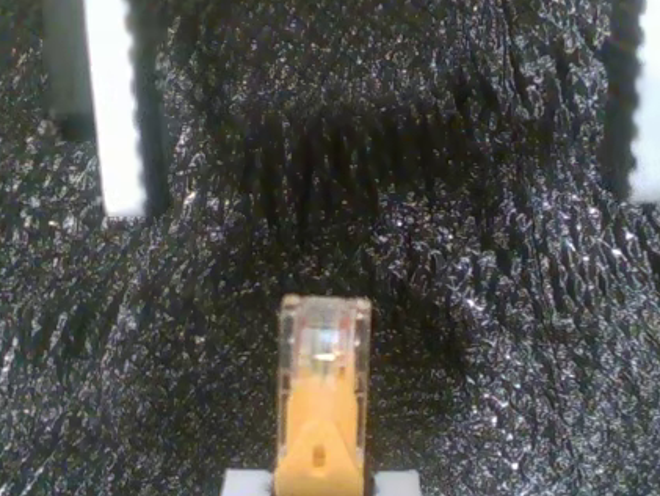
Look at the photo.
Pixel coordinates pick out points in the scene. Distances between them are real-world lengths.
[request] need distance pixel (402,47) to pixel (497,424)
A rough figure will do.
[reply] 16 cm
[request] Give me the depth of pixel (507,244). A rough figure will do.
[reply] 40 cm
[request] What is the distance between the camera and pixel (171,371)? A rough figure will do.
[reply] 40 cm
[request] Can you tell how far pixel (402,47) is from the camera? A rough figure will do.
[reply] 41 cm
